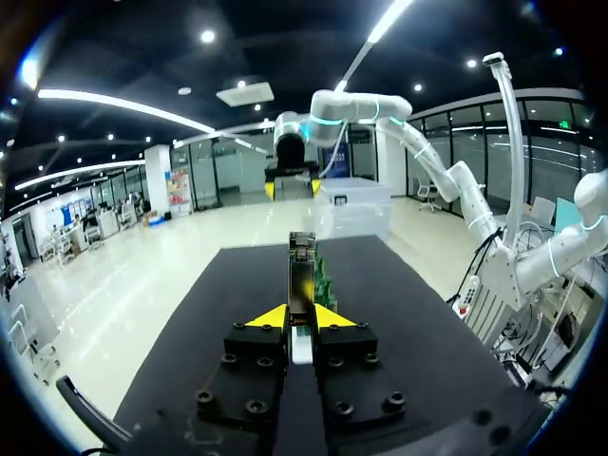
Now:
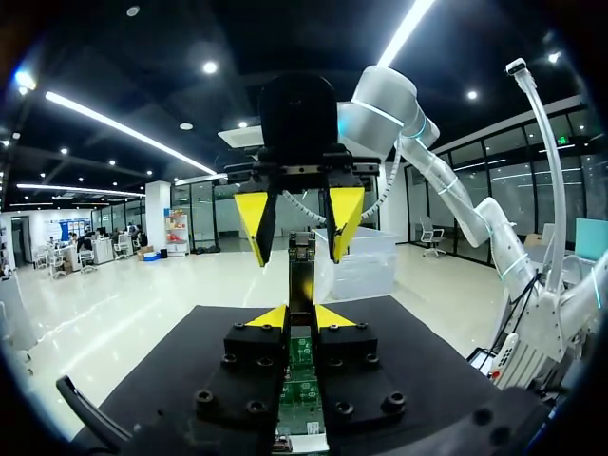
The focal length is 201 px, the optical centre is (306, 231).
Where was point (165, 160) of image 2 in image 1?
[163, 124]
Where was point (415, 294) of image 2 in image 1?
[408, 244]
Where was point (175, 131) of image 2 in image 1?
[173, 96]
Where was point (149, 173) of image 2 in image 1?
[148, 139]
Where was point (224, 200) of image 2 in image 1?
[224, 157]
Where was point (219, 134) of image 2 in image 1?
[218, 94]
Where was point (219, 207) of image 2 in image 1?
[219, 163]
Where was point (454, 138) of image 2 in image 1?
[455, 99]
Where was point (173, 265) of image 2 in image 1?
[177, 226]
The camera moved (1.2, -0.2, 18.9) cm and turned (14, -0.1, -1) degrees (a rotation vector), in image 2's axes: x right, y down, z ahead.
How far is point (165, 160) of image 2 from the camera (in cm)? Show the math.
In image 1: (163, 124)
Lens distortion: too large to triangulate
Depth by eye: about 388.4 cm
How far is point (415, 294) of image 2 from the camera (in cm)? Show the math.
In image 1: (408, 244)
Lens distortion: too large to triangulate
Depth by eye: about 222.4 cm
